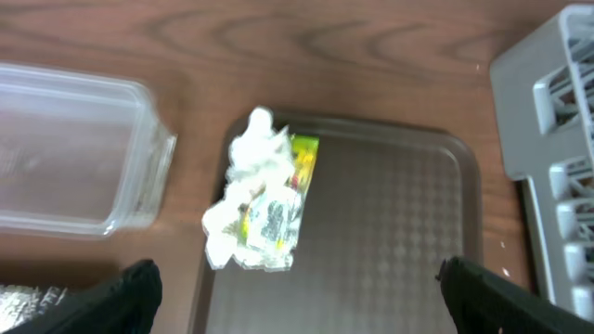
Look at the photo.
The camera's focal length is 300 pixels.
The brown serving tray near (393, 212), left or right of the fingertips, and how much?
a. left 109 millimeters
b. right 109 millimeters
b
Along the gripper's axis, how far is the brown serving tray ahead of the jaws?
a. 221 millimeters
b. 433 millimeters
a
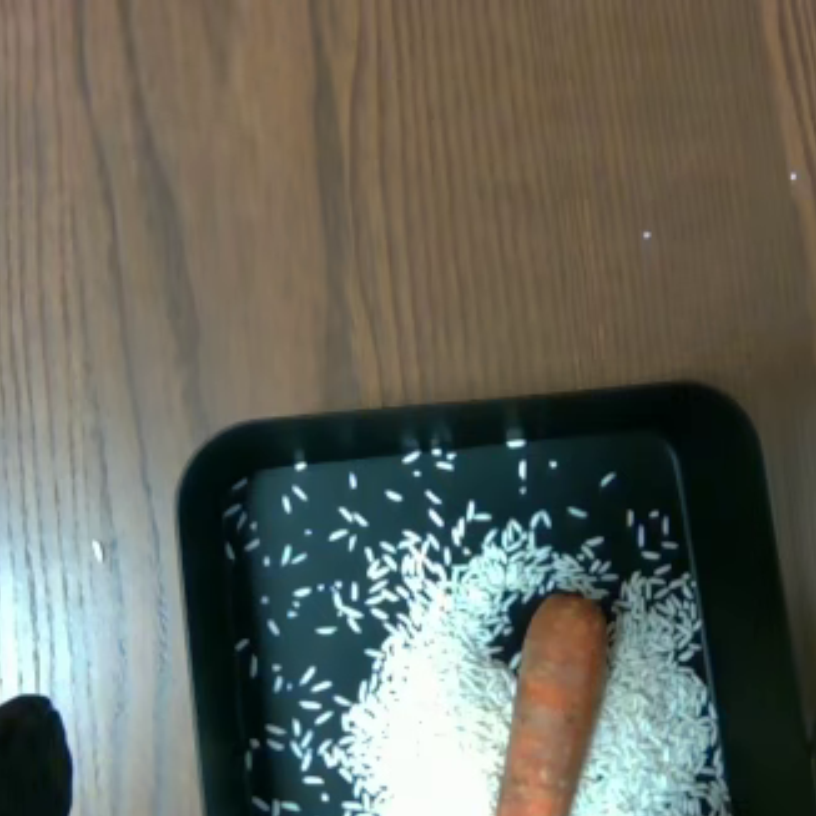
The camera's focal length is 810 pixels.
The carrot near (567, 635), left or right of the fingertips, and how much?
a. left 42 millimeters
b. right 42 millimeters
b
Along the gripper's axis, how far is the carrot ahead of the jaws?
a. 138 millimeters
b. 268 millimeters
a
